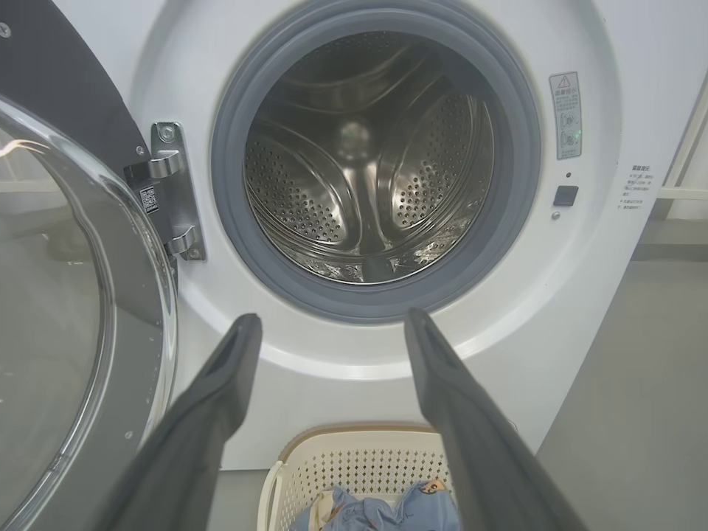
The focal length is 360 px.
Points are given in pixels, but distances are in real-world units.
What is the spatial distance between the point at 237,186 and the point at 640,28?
0.370 m

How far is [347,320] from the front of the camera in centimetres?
44.3

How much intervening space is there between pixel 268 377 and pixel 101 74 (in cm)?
35.5

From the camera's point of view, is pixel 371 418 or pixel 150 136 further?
pixel 371 418

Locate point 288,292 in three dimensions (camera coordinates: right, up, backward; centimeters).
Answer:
(-7.5, -3.0, -41.4)

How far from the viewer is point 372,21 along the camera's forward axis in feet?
0.941

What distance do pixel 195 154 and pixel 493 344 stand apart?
0.394 meters

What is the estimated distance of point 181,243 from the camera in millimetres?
341

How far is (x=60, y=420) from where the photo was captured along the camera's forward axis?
0.247 meters

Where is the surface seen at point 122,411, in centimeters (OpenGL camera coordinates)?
(-17.8, -11.3, -27.4)

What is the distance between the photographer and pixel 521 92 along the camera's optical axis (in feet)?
1.059

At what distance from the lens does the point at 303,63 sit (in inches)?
12.98

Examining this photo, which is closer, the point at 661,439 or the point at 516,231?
the point at 516,231

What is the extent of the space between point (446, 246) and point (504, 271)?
7.3 cm

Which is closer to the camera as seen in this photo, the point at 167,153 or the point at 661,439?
the point at 167,153

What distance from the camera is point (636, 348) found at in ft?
2.809

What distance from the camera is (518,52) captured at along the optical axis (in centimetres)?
30.7
